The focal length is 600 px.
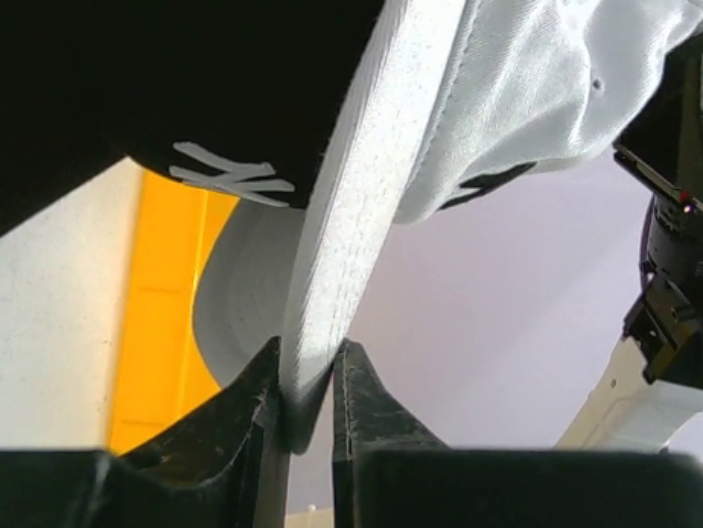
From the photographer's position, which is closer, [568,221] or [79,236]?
[79,236]

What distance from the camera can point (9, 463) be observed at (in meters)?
0.033

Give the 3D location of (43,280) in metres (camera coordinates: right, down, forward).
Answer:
(-0.200, 0.011, 0.380)

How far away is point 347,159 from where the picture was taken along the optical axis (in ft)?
0.358

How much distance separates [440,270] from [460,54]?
32.07 inches

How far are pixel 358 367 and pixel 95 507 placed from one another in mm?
83

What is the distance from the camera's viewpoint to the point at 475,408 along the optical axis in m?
0.920

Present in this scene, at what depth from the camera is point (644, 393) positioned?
42.1 cm

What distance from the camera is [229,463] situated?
71mm

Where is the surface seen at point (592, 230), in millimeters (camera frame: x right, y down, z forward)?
(384, -53, 962)

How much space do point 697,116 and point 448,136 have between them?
0.159 meters

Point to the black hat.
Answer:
[92,67]

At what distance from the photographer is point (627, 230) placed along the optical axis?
3.157ft

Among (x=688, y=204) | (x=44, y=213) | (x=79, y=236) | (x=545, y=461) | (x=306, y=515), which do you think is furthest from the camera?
(x=306, y=515)

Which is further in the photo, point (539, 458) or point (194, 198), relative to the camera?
point (194, 198)

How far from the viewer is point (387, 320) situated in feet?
3.051

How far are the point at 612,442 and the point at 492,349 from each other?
1.580 feet

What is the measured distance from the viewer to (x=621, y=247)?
95.9 cm
